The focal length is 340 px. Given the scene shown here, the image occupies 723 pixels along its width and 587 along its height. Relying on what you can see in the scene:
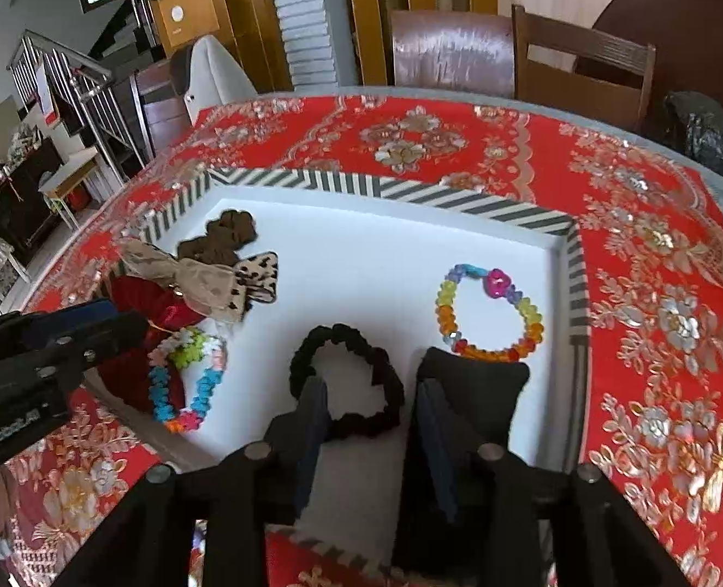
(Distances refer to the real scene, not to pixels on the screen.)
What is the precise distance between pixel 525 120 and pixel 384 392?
409 millimetres

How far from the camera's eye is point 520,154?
31.6 centimetres

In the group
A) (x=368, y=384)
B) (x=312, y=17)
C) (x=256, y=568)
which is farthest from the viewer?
(x=312, y=17)

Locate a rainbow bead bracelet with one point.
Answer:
[488, 311]

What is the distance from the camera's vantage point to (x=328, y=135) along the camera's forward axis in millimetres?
388

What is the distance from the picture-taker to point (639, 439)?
12.8cm

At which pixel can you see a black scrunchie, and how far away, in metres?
(351,382), 0.178 metres

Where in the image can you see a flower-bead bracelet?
[188, 377]

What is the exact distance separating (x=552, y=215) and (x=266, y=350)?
20.9 cm

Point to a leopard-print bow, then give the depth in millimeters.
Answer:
(259, 279), 230 millimeters

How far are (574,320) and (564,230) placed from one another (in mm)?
77

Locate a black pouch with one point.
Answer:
(483,382)

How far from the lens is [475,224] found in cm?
23.1

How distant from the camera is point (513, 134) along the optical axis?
35.0 centimetres

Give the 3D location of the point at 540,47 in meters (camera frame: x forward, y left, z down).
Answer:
(0.569, -0.437, -0.614)

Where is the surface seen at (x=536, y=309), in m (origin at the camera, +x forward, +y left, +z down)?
(0.188, -0.109, 0.009)

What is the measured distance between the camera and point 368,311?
8.11 inches

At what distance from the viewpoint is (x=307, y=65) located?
3.100 ft

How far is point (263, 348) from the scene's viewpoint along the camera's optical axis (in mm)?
199

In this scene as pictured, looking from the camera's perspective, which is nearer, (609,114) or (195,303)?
(195,303)

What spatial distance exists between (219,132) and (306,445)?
548mm

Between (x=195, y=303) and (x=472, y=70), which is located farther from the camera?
(x=472, y=70)
